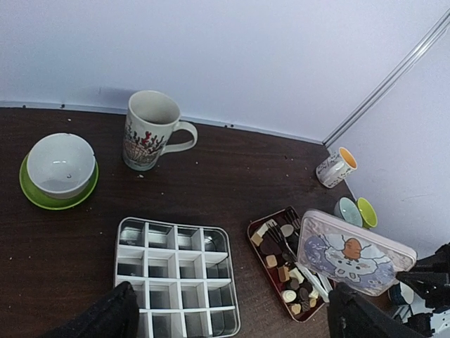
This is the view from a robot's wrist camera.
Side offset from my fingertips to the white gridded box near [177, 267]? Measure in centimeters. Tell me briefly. Should be 8.2 centimetres to the left.
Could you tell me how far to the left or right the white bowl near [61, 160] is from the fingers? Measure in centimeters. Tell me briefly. Maybe 30.1 centimetres to the left.
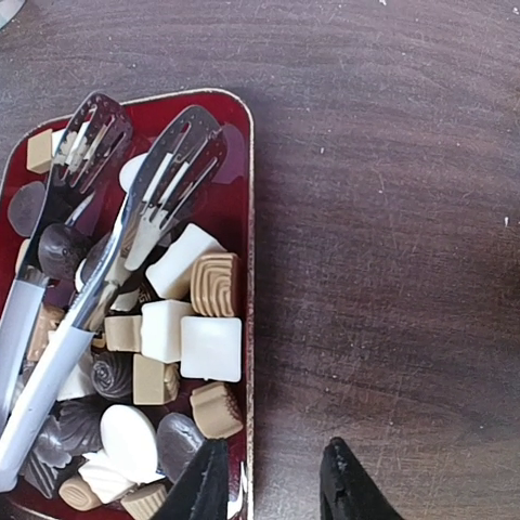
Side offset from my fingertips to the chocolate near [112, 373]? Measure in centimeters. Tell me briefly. Should be 7.5 centimetres to the left.
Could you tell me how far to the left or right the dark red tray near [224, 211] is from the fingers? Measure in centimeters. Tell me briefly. Maybe 2.4 centimetres to the left.
